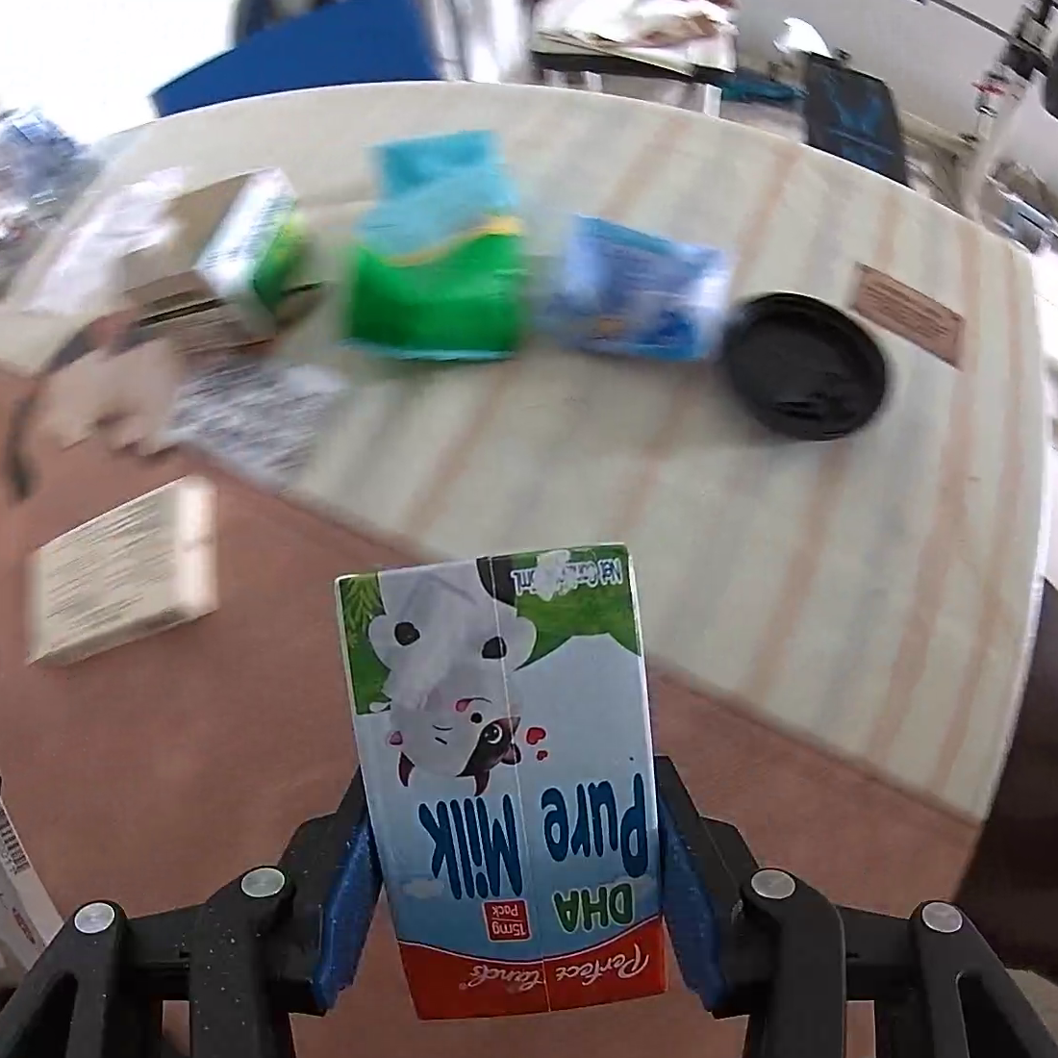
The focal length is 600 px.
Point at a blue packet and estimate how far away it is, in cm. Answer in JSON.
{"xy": [637, 290], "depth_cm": 24.3}
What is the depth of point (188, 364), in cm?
31.1
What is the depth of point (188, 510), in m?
0.269
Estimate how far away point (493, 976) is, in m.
0.090
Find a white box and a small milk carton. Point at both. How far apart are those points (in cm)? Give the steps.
White box: pixel (120, 573), depth ≈ 26.2 cm
Small milk carton: pixel (511, 781), depth ≈ 9.2 cm
Difference in the image plane ≈ 21.2 cm
Depth difference = 26.2 - 9.2 = 17.0 cm
Distance = sqrt(difference in the image plane^2 + depth difference^2) = sqrt(21.2^2 + 17.0^2) = 27.2 cm
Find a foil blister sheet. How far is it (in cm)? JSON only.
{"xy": [251, 415], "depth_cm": 29.0}
